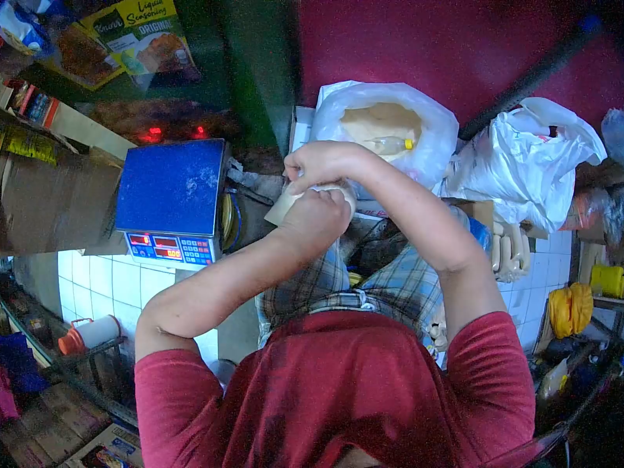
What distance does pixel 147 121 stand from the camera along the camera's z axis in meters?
0.498

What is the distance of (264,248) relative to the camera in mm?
276

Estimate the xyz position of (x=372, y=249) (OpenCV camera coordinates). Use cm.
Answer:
(20.1, 5.2, 77.9)

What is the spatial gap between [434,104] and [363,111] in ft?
0.740

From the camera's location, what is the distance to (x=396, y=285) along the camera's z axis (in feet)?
1.606

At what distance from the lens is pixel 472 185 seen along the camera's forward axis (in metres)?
0.662

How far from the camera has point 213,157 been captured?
483 mm

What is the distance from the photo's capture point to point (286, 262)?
27.6 cm

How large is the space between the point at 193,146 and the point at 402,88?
0.516 metres

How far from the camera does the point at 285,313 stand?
42.7cm

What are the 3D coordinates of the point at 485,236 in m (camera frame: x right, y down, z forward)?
(0.516, 0.013, 0.574)

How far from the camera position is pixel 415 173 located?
21.31 inches

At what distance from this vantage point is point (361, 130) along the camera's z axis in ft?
2.277

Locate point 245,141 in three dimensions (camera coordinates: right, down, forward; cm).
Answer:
(-18.4, -25.7, 61.5)
